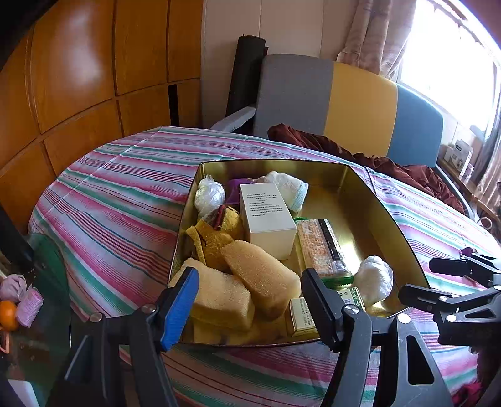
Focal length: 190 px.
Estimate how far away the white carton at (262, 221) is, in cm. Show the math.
True span ~ 5.3 cm
Endpoints: (244, 227), (290, 214)
Apparent span = sqrt((290 - 244)**2 + (227 - 214)**2) = 48 px
Distance from the camera = focal length * true span / apparent span = 190 * 5.3 / 48 = 21.0 cm
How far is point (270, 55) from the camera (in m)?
0.77
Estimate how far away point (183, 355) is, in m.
0.14
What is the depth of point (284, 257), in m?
0.22
